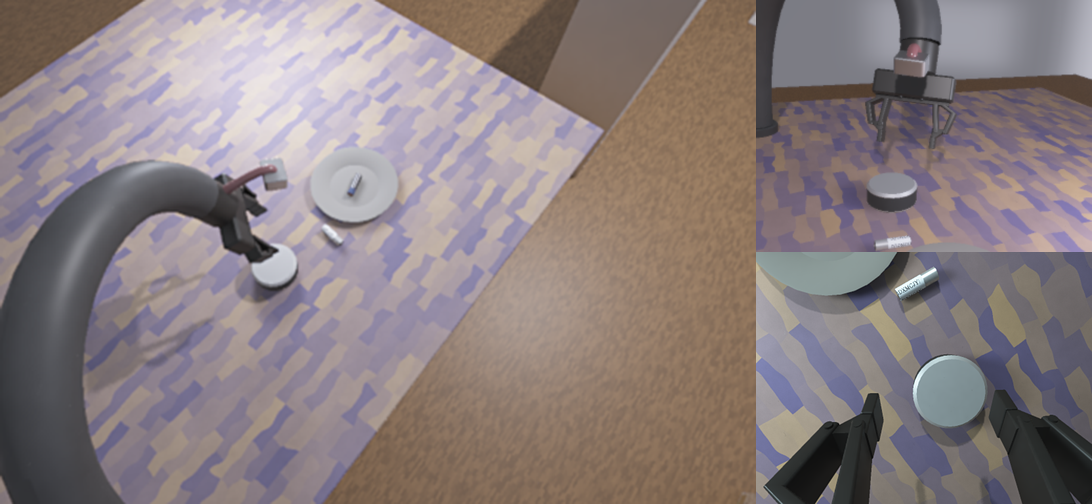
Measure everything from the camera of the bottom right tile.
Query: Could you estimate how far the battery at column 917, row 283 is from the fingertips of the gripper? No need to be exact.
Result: About 15 centimetres.
